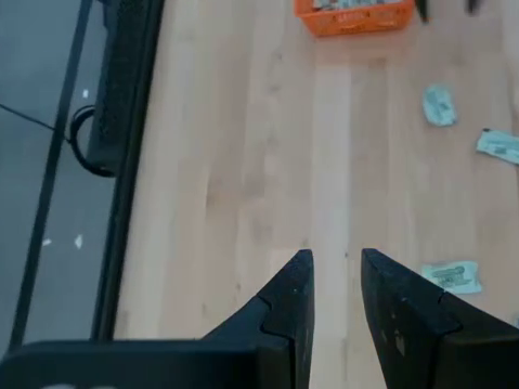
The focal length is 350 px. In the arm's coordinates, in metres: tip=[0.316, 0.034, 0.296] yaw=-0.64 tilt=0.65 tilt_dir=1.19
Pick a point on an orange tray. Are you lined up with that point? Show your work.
Orange tray: pixel (384, 16)
Where the gripper would land if lowered straight down: (364, 286)
Gap right in the image ~ 0.043 m
Gap up in the image ~ 0.325 m
Image right, in the arm's axes = (cos(yaw), sin(yaw)) = (cos(-0.64), sin(-0.64)) = (0.802, -0.597)
Image up, in the arm's axes = (-sin(yaw), cos(yaw)) = (0.597, 0.802)
Move = gap right * image right + gap up * image up = 0.043 * (0.802, -0.597) + 0.325 * (0.597, 0.802) = (0.229, 0.235) m
Goal = tip + move = (0.316, 0.034) + (0.229, 0.235) = (0.545, 0.269) m
Distance to move = sqrt(0.229**2 + 0.235**2) = 0.328 m
Lined up (within 0.02 m)? 0.328 >= 0.02, so no
